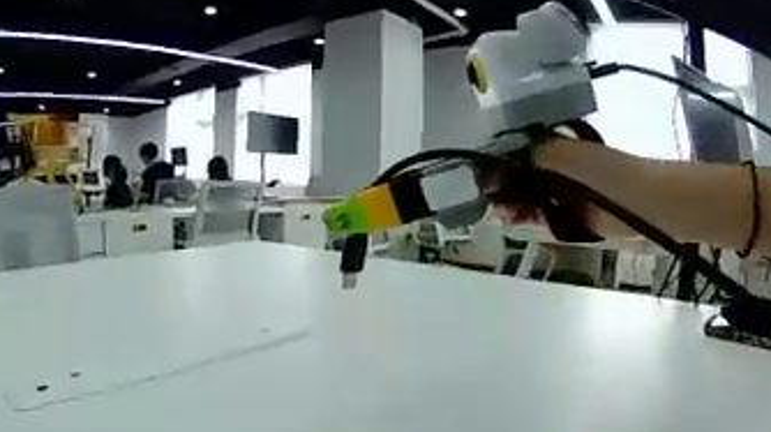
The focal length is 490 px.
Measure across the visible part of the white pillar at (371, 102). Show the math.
True span ≈ 101.2 cm
Opposite edges: (322, 102), (423, 102)
Span in pixels = 423 - 322 = 101 px
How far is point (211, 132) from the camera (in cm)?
572.1
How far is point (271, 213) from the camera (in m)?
3.085
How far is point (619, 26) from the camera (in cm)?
399.0
